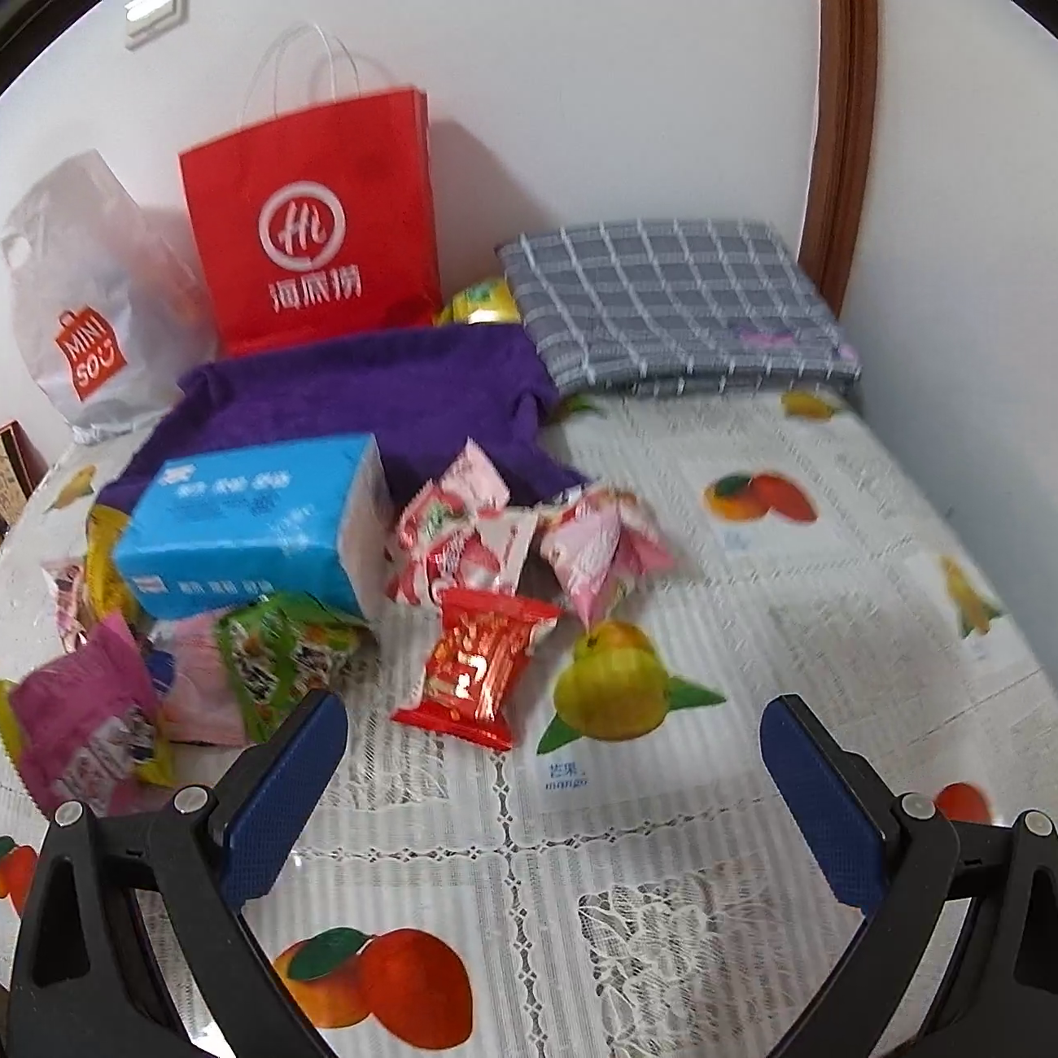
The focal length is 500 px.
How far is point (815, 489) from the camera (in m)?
0.321
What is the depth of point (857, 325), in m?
0.502
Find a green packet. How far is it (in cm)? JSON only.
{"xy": [282, 660], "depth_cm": 19.3}
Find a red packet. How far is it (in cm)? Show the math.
Pixel: (481, 666)
Edges: (452, 734), (505, 591)
Span in the image = √((505 - 452)² + (734 - 591)²) = 153 px
Actual span ≈ 6.7 cm
Distance = focal length × actual span / span in the image = 500 × 6.7 / 153 = 21.9 cm
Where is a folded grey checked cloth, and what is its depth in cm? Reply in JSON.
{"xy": [672, 300], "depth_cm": 44.2}
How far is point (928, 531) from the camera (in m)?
0.291
